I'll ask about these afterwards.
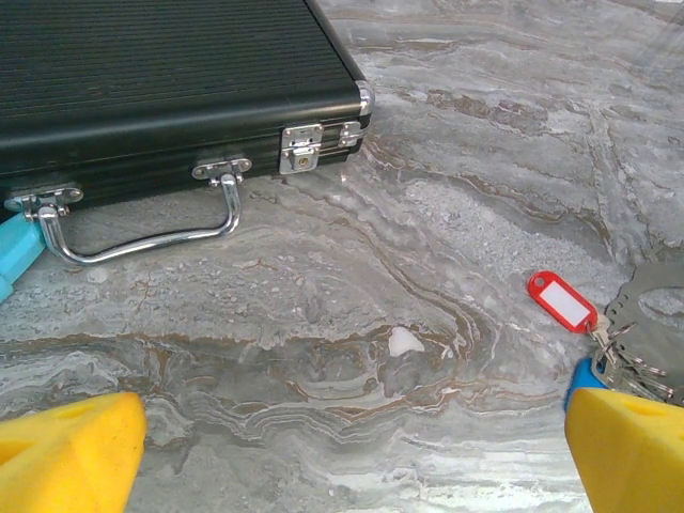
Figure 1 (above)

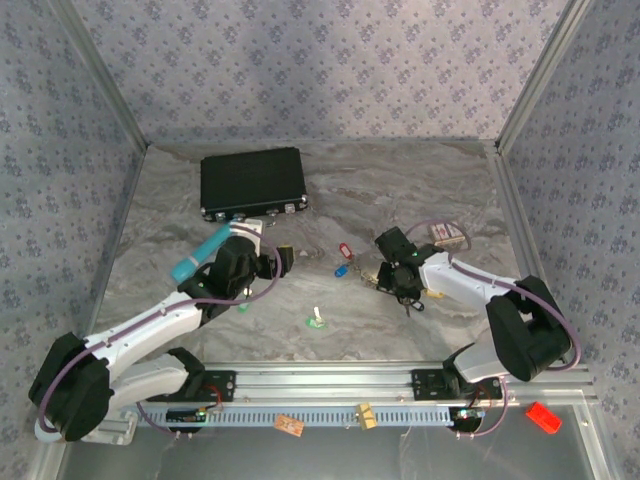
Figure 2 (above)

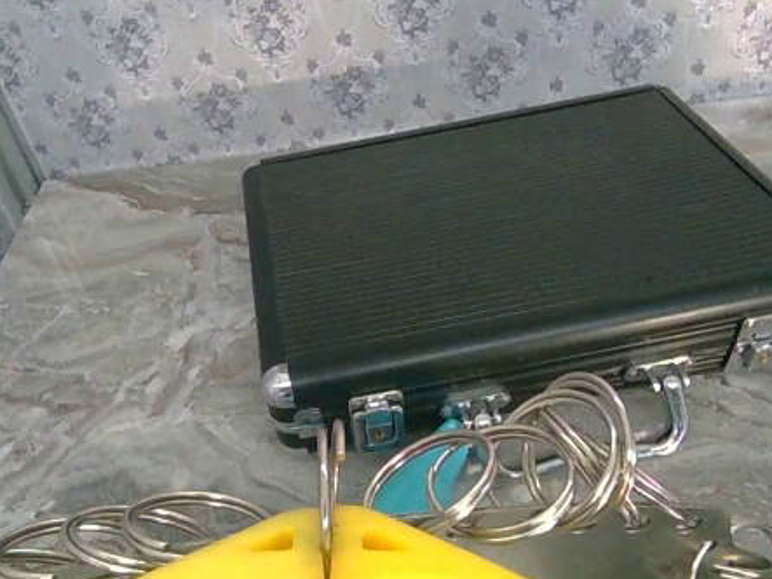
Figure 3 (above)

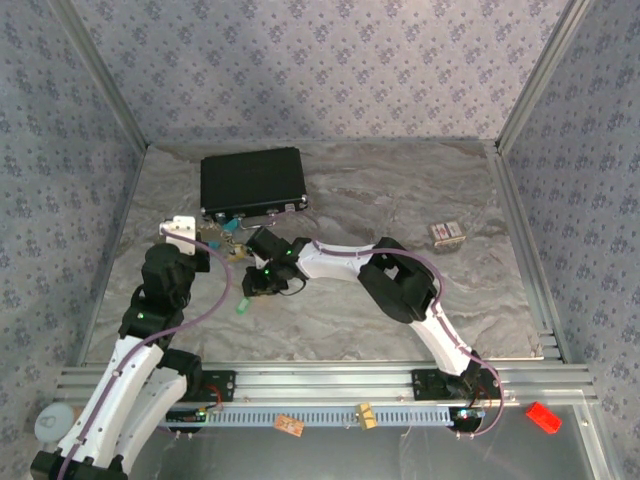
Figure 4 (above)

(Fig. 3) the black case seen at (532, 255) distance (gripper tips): 30 centimeters.
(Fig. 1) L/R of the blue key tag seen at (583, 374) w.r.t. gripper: Right.
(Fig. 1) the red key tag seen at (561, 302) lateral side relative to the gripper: Right.
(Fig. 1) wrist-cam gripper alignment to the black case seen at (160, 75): Left by 11 centimeters, up by 6 centimeters.
